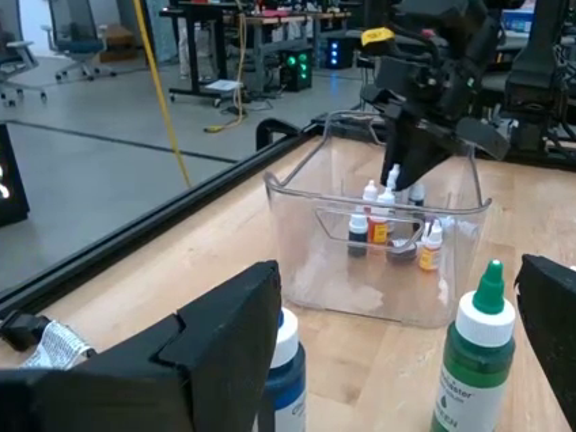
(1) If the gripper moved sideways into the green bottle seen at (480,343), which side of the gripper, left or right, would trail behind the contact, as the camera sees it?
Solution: Left.
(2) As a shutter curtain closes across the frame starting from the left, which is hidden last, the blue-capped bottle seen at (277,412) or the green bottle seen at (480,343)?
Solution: The green bottle.
